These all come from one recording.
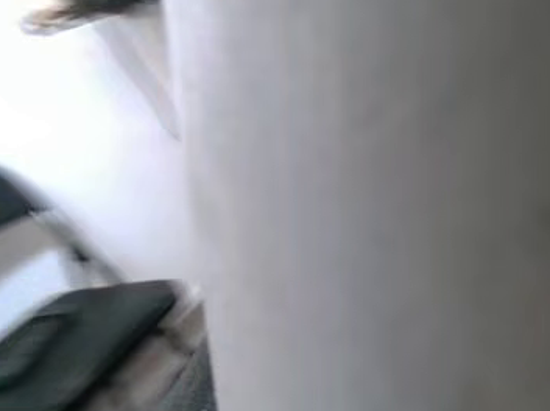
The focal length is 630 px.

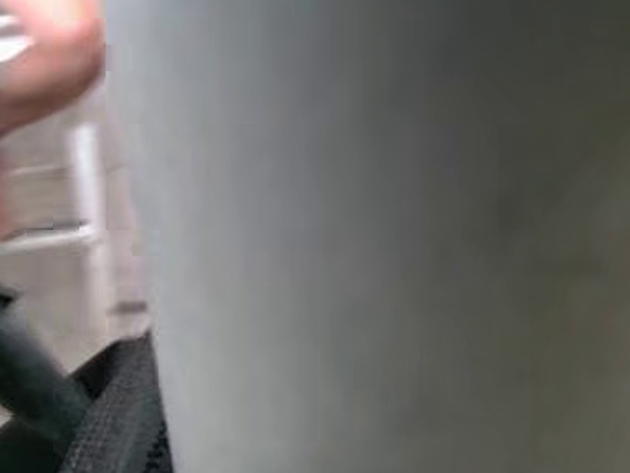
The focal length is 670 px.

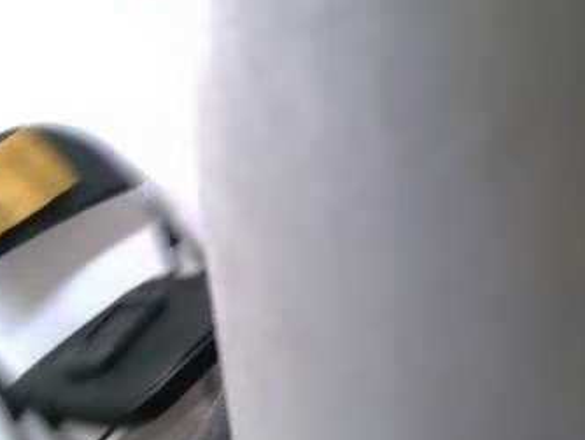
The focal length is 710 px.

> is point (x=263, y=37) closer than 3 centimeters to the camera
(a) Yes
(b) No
(b)
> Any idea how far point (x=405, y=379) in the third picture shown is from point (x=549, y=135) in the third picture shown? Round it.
2 centimeters
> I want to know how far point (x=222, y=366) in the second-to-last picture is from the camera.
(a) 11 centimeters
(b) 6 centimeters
(b)
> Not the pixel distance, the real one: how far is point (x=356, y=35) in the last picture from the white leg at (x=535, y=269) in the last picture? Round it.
2 centimeters
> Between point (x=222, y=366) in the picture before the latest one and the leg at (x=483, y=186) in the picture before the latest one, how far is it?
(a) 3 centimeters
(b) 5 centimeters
(a)
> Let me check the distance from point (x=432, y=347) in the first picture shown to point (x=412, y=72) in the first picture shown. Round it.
2 centimeters
